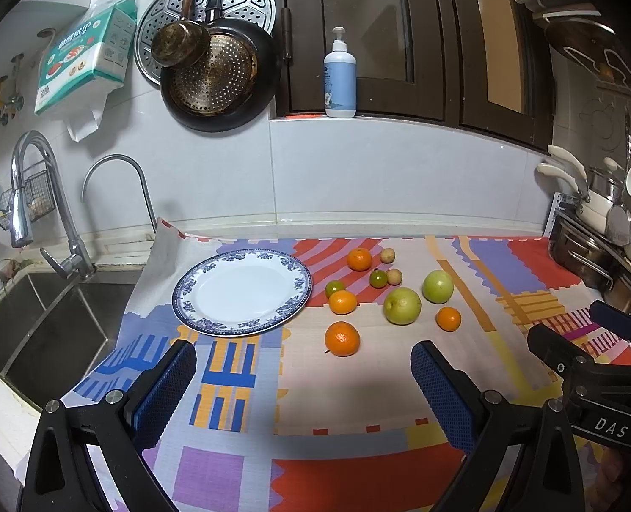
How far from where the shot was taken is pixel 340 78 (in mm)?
390

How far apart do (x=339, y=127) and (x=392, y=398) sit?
432 mm

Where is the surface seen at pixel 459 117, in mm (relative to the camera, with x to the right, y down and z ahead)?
(336, -323, 475)

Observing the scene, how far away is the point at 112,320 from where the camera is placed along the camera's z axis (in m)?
0.357

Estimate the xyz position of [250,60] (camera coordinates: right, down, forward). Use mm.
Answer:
(-100, -321, 326)

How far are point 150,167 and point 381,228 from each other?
1.665 ft

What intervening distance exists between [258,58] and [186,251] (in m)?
0.392

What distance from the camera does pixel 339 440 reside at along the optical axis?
19.6 cm

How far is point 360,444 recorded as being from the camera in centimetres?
19.1

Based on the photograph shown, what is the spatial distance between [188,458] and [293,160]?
0.479 m

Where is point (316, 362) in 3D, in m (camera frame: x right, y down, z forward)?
(0.002, 0.122, 0.279)

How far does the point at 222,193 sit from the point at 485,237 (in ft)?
1.966

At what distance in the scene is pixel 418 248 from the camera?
50.2cm

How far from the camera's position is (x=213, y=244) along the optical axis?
0.505 m

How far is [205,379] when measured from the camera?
251 millimetres

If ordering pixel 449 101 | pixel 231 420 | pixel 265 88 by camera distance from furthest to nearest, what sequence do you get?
pixel 449 101, pixel 265 88, pixel 231 420

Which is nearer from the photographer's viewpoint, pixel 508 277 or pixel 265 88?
pixel 265 88

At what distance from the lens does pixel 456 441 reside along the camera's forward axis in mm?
58

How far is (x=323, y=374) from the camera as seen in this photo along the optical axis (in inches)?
10.45

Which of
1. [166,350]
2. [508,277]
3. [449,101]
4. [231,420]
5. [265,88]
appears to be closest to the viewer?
[231,420]

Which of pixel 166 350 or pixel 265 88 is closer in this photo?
pixel 166 350

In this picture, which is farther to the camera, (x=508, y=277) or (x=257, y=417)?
(x=508, y=277)

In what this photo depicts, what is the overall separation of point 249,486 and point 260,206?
0.469 m
